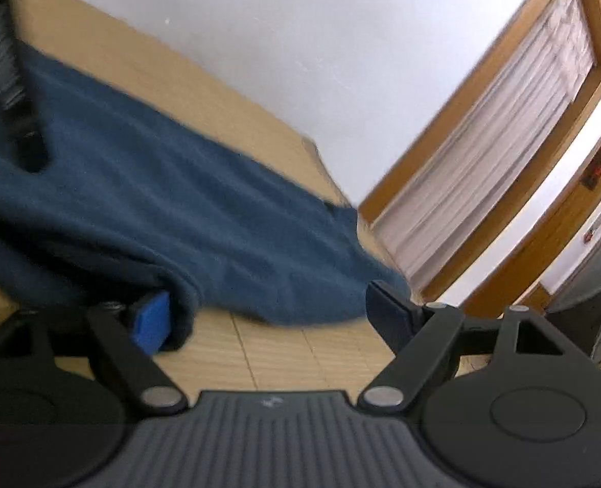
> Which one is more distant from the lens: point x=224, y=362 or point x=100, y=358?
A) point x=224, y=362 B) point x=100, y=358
A
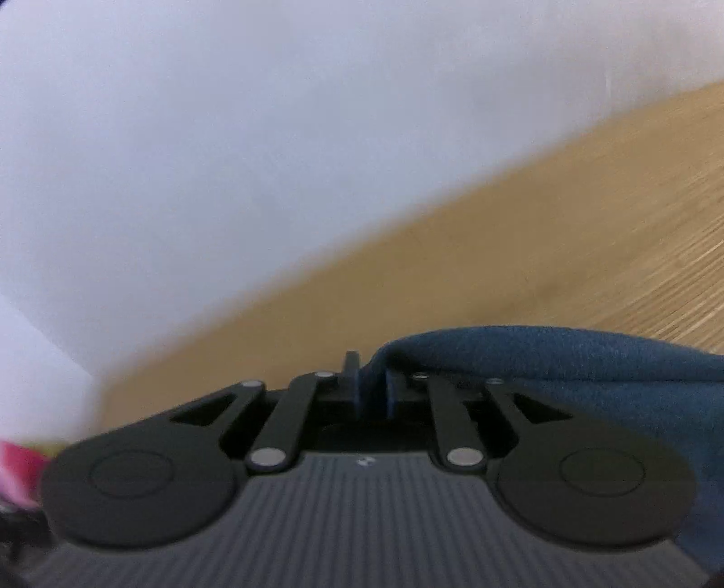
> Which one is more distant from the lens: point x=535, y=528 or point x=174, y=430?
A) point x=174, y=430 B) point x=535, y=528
A
